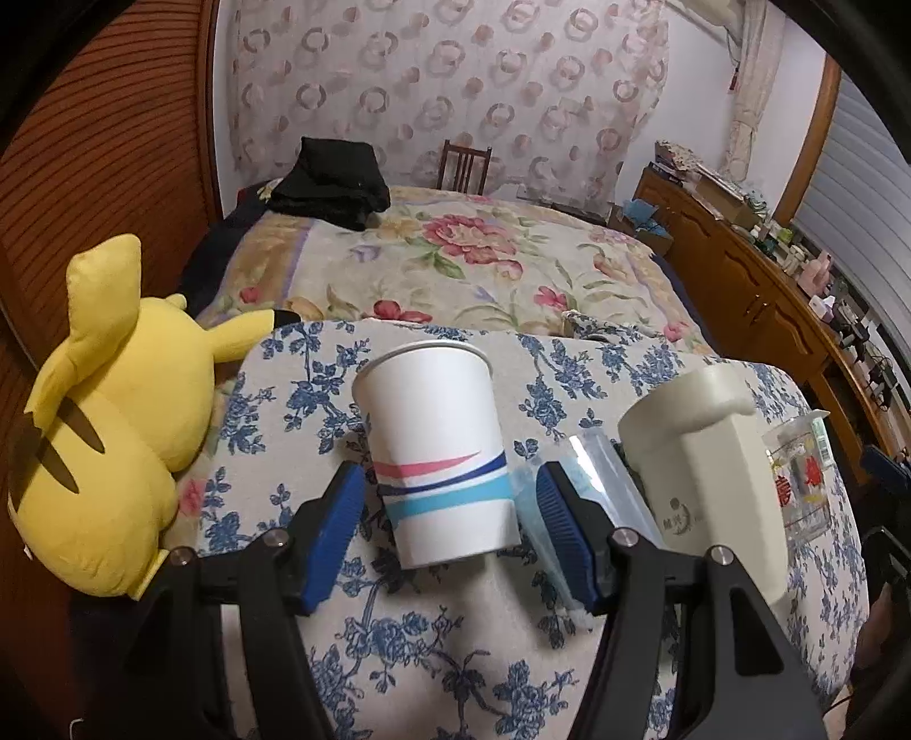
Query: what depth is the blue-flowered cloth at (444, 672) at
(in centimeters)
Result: About 11.2 cm.
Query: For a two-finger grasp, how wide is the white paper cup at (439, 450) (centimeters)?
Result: About 5.3 cm.
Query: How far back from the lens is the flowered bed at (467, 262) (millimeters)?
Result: About 831 mm.
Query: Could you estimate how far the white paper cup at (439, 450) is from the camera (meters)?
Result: About 0.124 m.
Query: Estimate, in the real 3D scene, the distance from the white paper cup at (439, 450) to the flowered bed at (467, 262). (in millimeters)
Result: About 774 mm.
